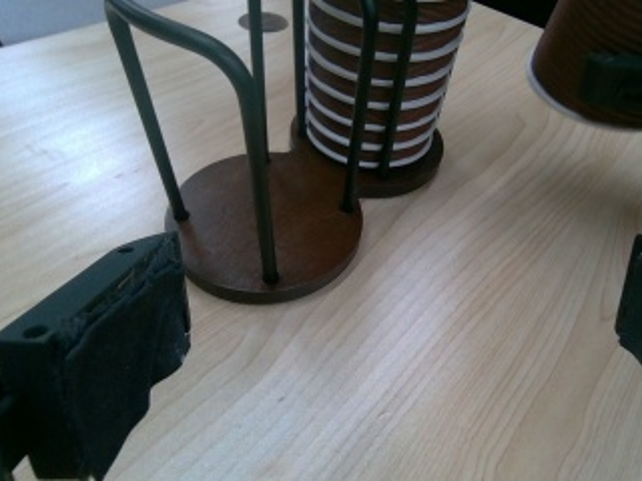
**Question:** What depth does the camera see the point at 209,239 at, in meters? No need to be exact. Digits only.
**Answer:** 0.23

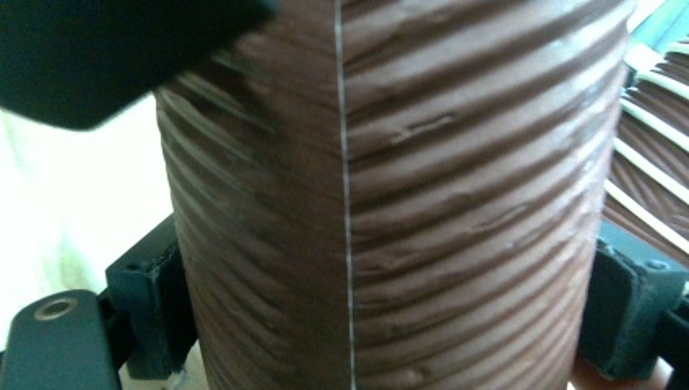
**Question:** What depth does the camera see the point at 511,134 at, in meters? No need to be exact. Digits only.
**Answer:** 0.04

